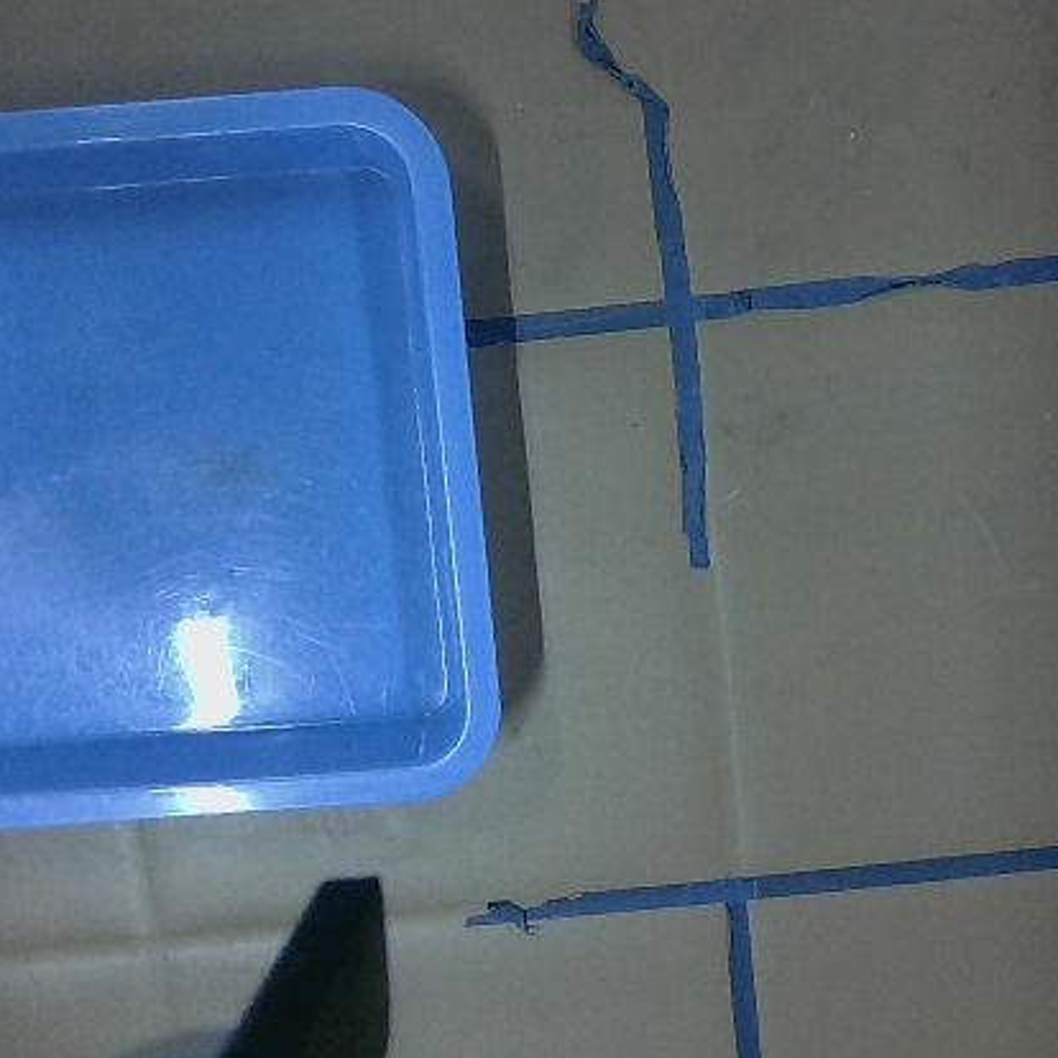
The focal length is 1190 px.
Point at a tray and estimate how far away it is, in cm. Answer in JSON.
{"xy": [136, 458], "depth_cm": 46.5}
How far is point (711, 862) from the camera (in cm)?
49.1
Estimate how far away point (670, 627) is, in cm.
47.5
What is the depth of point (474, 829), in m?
0.489
